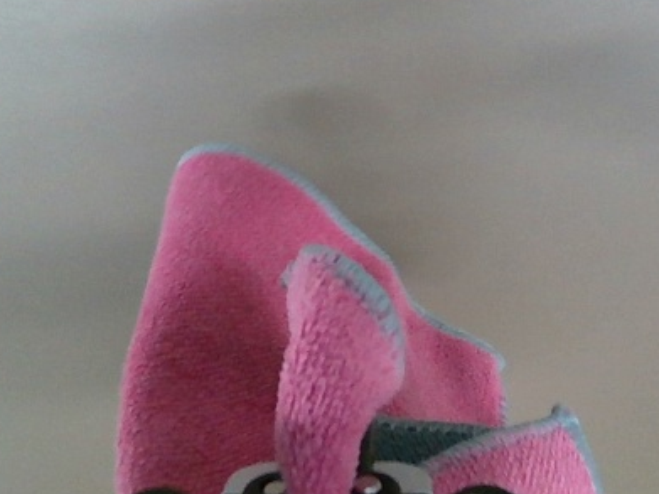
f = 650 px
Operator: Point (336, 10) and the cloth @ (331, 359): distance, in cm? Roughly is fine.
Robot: 30 centimeters
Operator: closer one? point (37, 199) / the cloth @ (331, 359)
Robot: The cloth @ (331, 359)
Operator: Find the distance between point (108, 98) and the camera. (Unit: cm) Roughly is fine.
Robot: 44 centimeters
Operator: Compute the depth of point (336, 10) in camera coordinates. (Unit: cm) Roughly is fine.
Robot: 38 centimeters
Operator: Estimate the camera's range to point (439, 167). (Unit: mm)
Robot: 409 millimeters
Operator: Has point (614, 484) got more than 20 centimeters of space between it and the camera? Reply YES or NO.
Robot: YES
